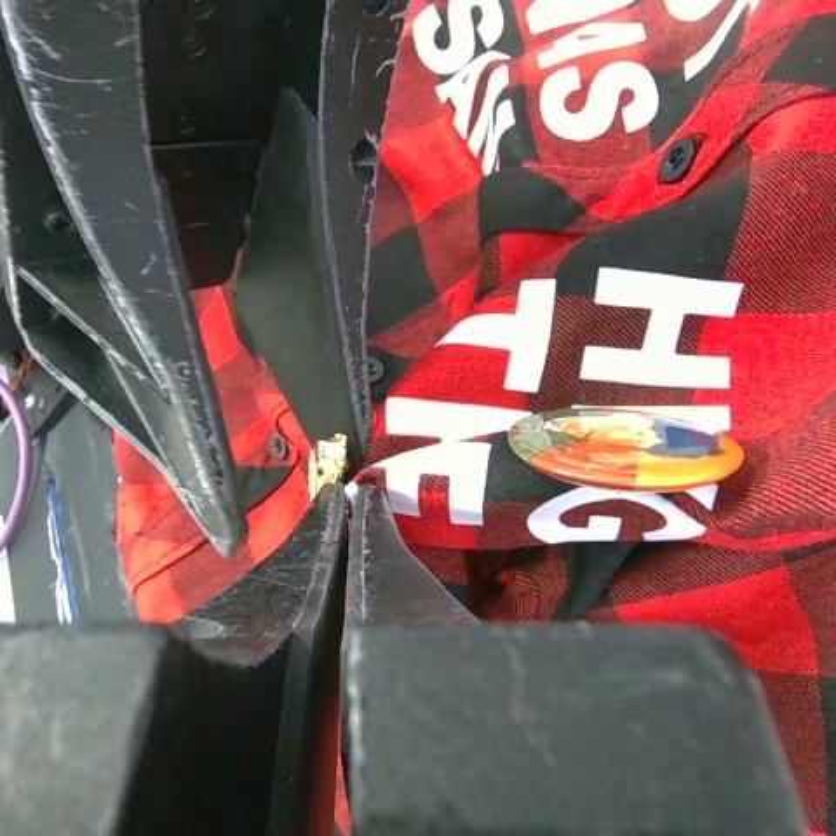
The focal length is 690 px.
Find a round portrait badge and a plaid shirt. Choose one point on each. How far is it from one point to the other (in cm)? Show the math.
Round portrait badge: pixel (600, 448), depth ≈ 13.3 cm
Plaid shirt: pixel (650, 204), depth ≈ 17.8 cm
Difference in the image plane ≈ 6.8 cm
Depth difference = 17.8 - 13.3 = 4.5 cm
Distance = √(difference in the image plane² + depth difference²) = √(6.8² + 4.5²) = 8.2 cm
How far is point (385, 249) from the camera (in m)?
0.298
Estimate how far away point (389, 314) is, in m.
0.288
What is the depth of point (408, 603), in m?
0.083
